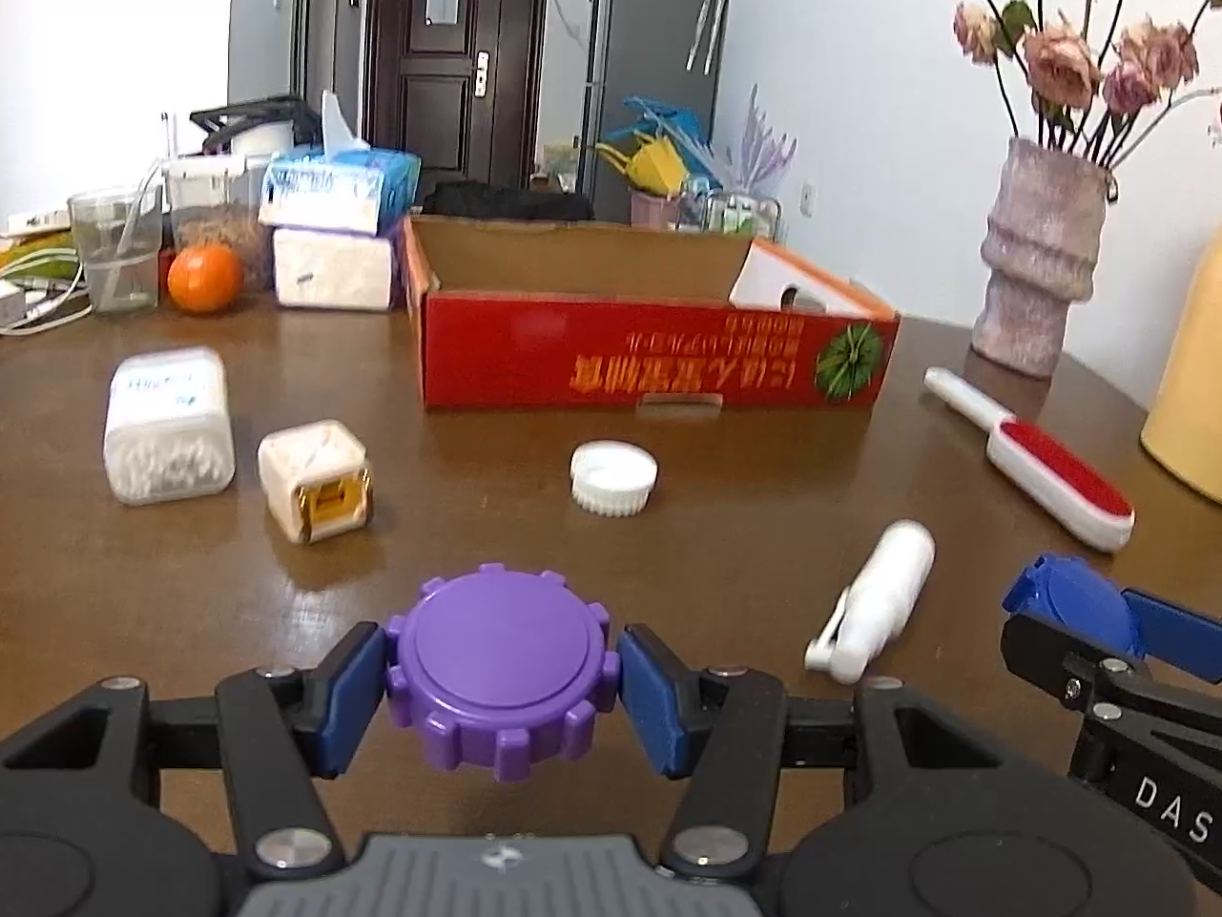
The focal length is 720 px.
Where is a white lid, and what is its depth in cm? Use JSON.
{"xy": [614, 478], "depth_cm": 33.5}
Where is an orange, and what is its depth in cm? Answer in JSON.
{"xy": [206, 278], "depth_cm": 52.8}
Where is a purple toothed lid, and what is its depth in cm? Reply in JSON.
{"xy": [500, 669], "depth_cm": 13.5}
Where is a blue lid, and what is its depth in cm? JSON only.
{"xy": [1082, 607], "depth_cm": 15.8}
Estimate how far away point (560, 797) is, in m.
0.201
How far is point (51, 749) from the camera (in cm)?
7.4
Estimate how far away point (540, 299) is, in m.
0.388
